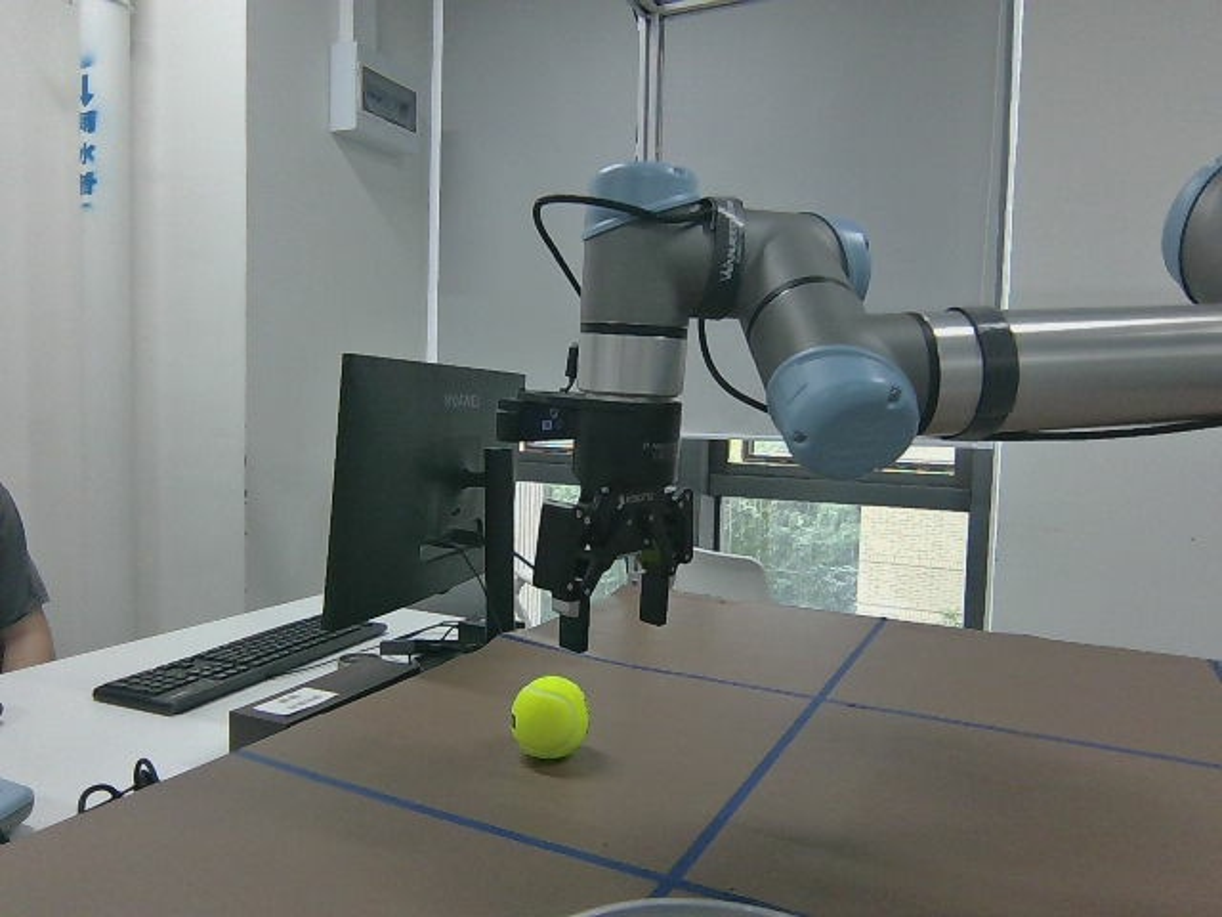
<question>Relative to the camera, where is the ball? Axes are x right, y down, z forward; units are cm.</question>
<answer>-5.1, 20.8, 72.2</answer>
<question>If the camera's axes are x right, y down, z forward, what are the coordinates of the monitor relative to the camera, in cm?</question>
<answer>-24.1, 3.8, 113.6</answer>
